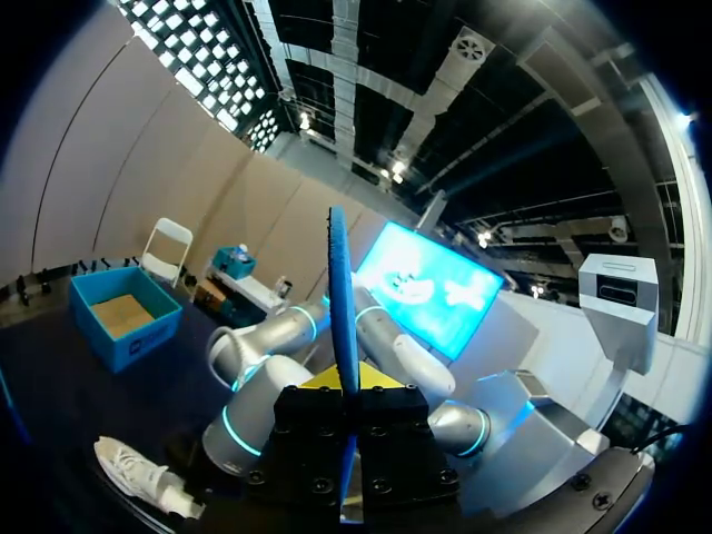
estimated depth of the surface at [315, 356] (meters):
2.24
farther from camera (the surface at [366, 191] vs the surface at [256, 225]):
surface at [366, 191]
direct distance the surface at [169, 150]–the surface at [256, 225] (meters):
1.31
measured depth of the surface at [169, 150] (meters):
1.51
the surface at [197, 208] distance to camera (meters):
2.26
the surface at [201, 107] depth from viewpoint (meters):
1.53
depth of the surface at [179, 253] (meters):
2.25
